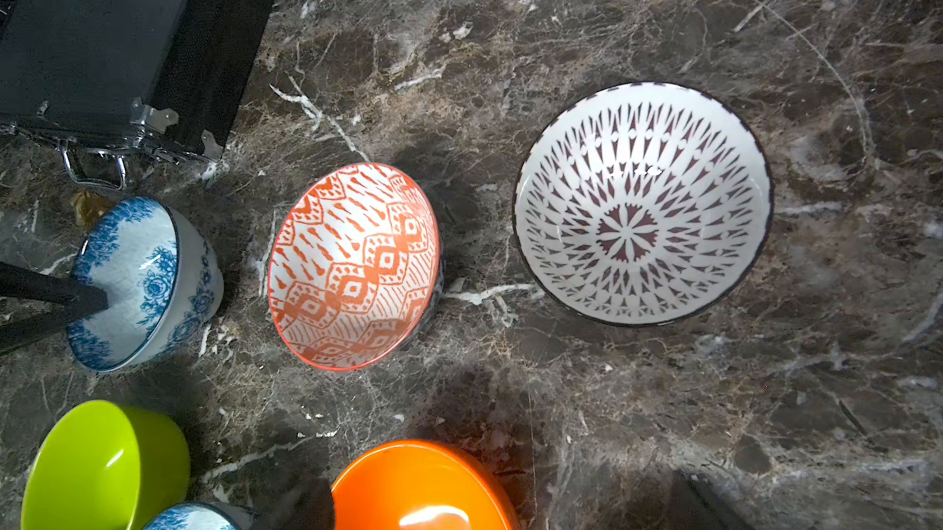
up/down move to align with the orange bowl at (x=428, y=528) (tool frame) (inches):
down 5.1
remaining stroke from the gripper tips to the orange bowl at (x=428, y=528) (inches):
2.9
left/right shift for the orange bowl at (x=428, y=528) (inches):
left 1.6
